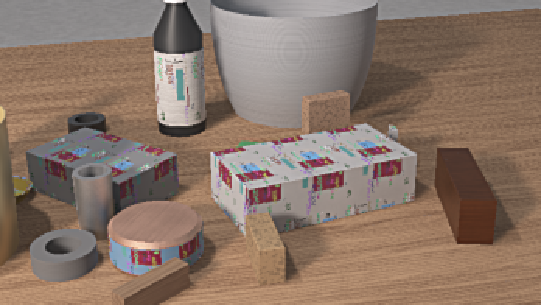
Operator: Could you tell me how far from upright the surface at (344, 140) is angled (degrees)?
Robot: 90°.
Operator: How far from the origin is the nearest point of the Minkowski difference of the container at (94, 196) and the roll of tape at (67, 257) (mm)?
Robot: 11 mm.
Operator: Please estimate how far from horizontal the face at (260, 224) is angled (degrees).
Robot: 1°.
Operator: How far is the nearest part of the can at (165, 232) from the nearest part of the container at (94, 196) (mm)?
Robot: 14 mm.
